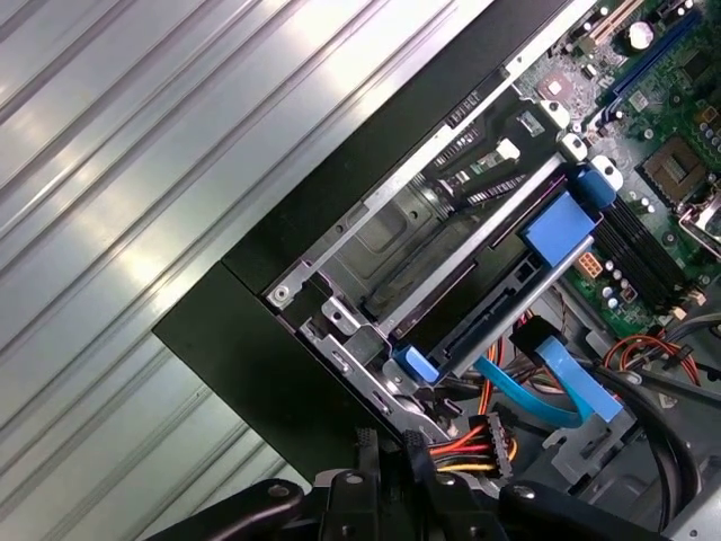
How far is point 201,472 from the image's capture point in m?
0.33

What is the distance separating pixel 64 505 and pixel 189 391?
4.85 inches

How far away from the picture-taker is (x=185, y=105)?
32.4cm

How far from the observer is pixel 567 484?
0.30 metres

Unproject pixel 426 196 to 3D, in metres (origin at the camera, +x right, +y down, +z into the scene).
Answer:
(0.050, -0.060, 0.337)

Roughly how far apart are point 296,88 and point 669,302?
1.063ft

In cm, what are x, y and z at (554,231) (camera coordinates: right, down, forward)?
(8.2, -1.9, 18.6)

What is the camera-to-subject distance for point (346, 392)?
164 mm

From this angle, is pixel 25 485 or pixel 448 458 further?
pixel 25 485

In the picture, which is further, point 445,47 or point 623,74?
point 623,74

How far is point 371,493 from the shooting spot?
10.0cm

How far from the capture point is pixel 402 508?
11.5cm

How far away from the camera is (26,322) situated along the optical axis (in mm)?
319

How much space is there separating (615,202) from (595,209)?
0.554ft

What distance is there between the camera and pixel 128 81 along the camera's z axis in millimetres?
319

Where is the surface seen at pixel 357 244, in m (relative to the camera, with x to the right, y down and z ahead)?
(-0.002, -0.025, 0.335)

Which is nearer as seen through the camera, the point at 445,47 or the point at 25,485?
the point at 445,47

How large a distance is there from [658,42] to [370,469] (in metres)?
0.39

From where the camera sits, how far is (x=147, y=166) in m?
0.32

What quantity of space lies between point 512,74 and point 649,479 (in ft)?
0.95

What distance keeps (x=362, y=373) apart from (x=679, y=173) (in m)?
0.32
